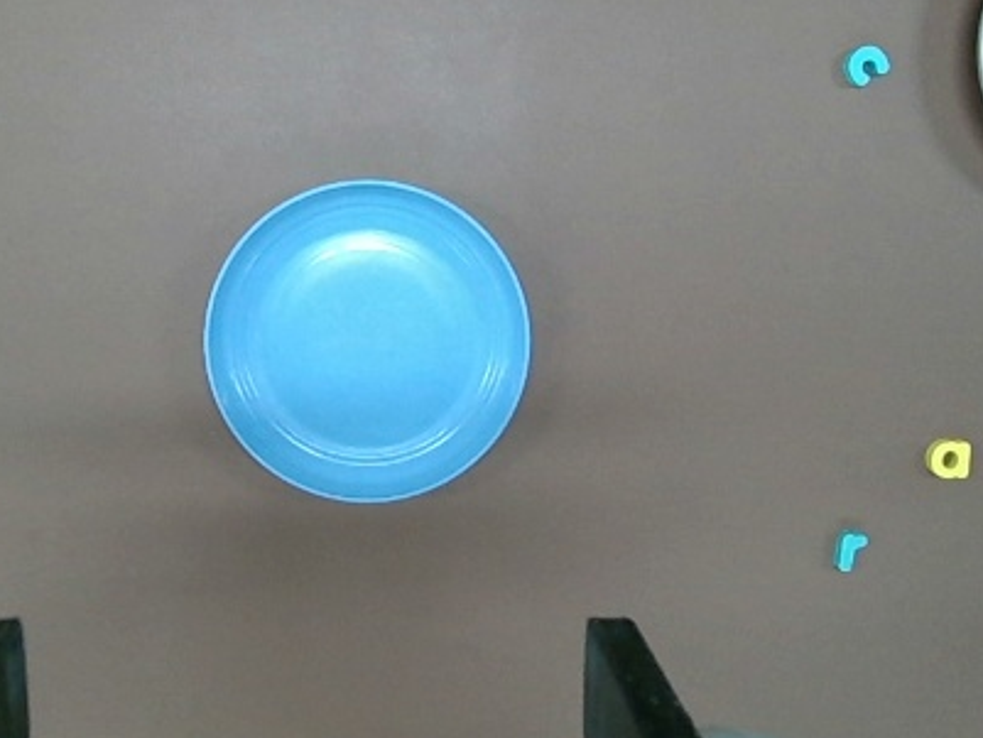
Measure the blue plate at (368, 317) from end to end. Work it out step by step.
True size ≈ 19.8 cm
Edge pixels: (204, 342), (528, 342)
Apparent size = 528 − 204 = 324 px
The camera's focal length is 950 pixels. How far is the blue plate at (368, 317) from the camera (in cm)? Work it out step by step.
Depth = focal length × true size ÷ apparent size = 950 × 19.8 ÷ 324 = 58.1 cm
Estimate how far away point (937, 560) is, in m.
0.617
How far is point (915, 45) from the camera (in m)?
0.591
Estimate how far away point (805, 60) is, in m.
0.591
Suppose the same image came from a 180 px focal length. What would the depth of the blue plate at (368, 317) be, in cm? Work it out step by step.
Depth = focal length × true size ÷ apparent size = 180 × 19.8 ÷ 324 = 11.0 cm
